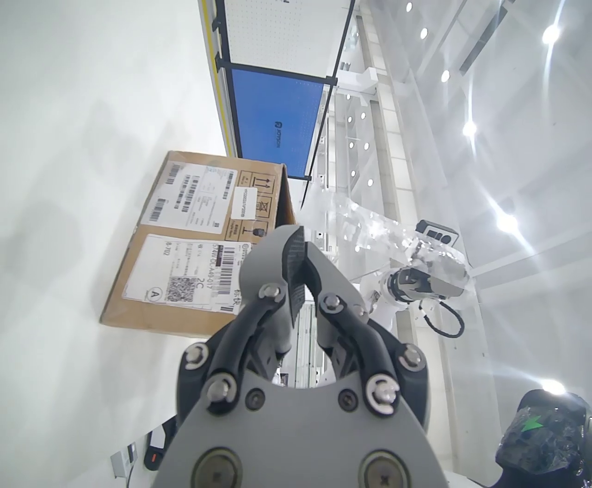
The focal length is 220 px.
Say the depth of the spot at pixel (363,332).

It's 8.1 cm away.

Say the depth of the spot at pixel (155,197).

It's 27.6 cm away.

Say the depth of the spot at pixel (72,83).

It's 15.3 cm away.

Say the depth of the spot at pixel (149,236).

It's 25.4 cm away.

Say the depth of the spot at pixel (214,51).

It's 189.3 cm away.

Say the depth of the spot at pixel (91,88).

It's 17.1 cm away.

